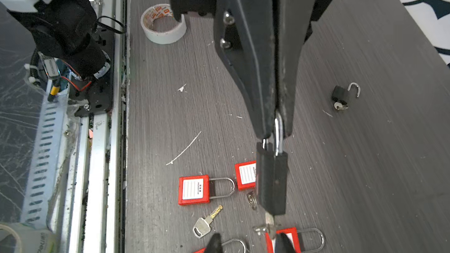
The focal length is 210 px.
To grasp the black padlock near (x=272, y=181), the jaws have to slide right.
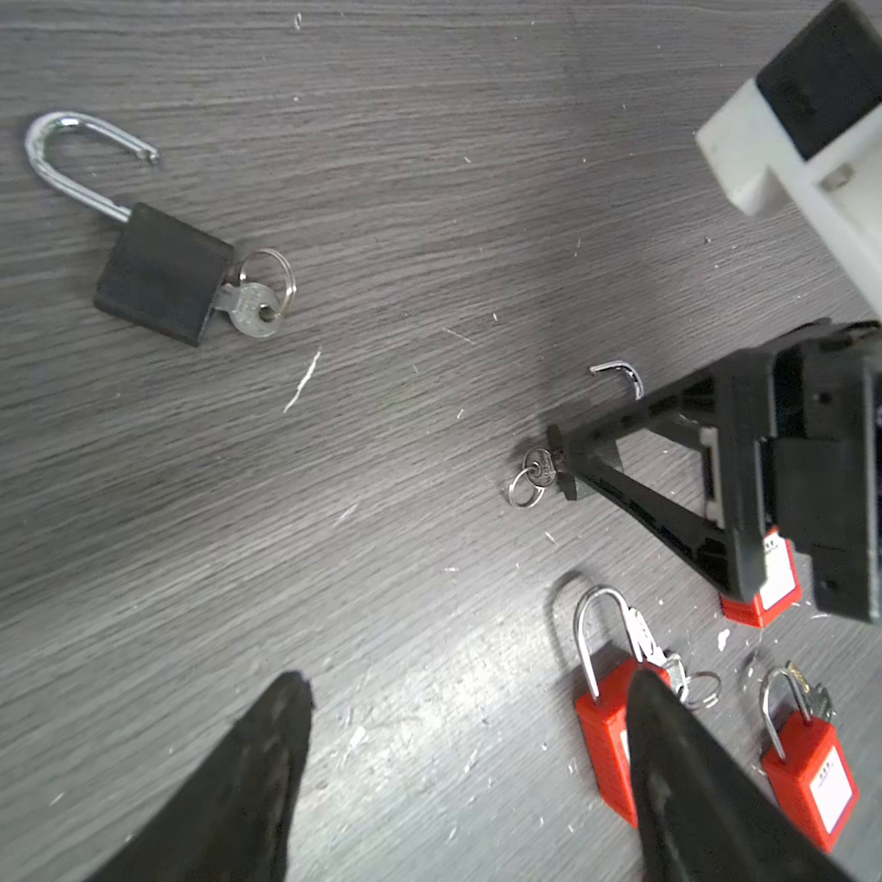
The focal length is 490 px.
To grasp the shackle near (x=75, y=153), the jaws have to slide left.
